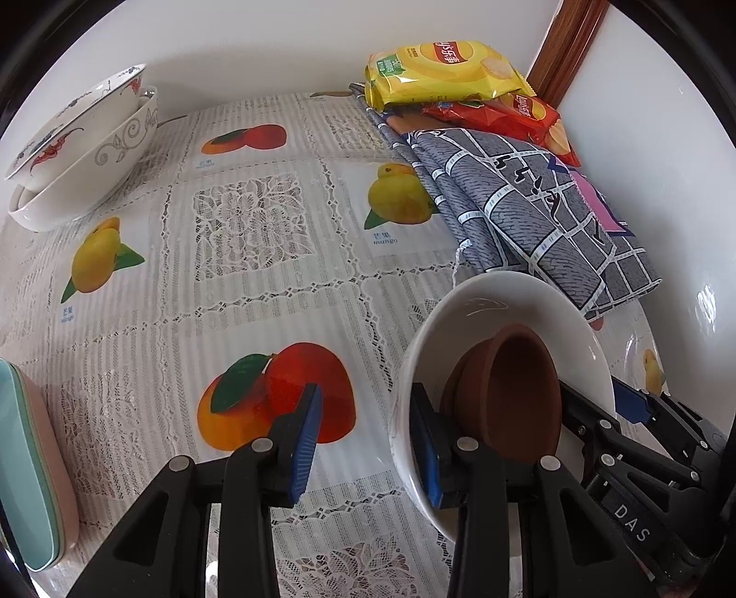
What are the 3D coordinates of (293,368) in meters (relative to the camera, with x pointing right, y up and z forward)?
(-0.036, -0.025, 0.141)

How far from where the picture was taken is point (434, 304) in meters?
0.170

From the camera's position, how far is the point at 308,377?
14.1 centimetres

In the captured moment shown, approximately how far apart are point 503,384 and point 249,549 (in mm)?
122

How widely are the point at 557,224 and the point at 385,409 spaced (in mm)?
205

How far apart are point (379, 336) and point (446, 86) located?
262 millimetres

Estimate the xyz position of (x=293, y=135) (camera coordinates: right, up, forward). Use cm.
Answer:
(-6.7, 17.7, 22.2)

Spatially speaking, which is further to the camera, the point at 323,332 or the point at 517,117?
the point at 517,117

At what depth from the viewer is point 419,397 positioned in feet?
0.312

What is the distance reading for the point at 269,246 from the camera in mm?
167

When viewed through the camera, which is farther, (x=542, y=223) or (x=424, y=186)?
(x=424, y=186)

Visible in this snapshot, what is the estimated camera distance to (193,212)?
0.548ft

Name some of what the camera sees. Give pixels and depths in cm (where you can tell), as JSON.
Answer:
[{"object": "brown dish", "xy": [520, 391], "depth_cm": 12.0}, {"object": "folded cloth", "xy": [529, 221], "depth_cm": 14.0}, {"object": "bowl", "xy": [506, 295], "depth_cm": 11.8}, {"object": "worktop", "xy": [248, 285], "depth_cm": 15.4}, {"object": "plates", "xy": [23, 460]}]

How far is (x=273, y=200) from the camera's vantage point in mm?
181

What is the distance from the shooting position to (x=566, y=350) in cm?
12.1

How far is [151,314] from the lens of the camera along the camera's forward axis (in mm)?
136

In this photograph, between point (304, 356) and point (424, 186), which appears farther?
point (424, 186)

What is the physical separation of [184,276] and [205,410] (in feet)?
0.274
